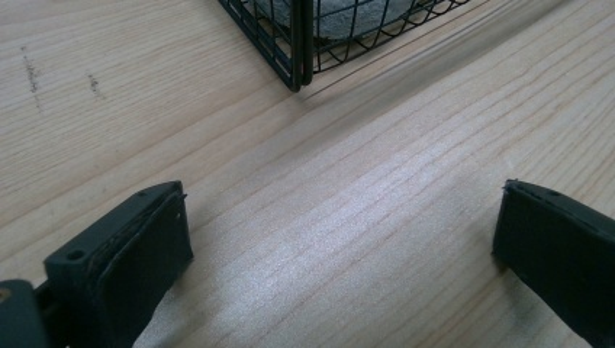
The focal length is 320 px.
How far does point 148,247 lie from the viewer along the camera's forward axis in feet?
0.220

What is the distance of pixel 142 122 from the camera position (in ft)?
0.387

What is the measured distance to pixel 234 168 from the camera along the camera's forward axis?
4.30 inches

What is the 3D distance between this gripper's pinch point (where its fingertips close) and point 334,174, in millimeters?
9

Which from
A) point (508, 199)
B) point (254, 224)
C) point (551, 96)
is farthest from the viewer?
point (551, 96)

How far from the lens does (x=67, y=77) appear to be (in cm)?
12.8

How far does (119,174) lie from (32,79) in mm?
65

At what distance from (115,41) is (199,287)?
4.53 inches

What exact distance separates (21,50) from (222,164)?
10.9 centimetres

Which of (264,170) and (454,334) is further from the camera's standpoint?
(264,170)

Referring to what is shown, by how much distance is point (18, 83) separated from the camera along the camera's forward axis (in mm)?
127

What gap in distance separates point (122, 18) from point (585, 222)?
0.182 m

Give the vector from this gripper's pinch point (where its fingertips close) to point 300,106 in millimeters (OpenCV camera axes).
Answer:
(-12, -34, 8)

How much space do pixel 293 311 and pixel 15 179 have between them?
0.105m

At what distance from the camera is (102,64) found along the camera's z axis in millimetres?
131

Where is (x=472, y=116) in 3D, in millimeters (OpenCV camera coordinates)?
(62, -22, 119)

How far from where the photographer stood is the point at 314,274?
93 millimetres

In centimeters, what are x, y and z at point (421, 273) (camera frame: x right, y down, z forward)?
(3.4, 2.9, 9.3)

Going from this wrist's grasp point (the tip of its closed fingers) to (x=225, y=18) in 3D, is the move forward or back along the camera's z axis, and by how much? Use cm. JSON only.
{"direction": "forward", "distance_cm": 3.0}

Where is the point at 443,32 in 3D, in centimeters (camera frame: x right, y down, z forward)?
(6.0, -6.3, 14.0)

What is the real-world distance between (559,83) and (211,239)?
146mm

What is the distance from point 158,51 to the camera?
13.5 cm

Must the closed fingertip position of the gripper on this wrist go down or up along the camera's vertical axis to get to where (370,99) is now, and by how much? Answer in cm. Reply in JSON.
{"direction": "up", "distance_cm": 3.7}

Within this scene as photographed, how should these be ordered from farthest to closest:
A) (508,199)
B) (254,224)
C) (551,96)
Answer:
(551,96), (254,224), (508,199)

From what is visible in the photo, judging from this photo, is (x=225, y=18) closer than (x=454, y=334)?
No

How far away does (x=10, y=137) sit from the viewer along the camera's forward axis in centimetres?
11.5

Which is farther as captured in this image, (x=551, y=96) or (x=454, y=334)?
(x=551, y=96)
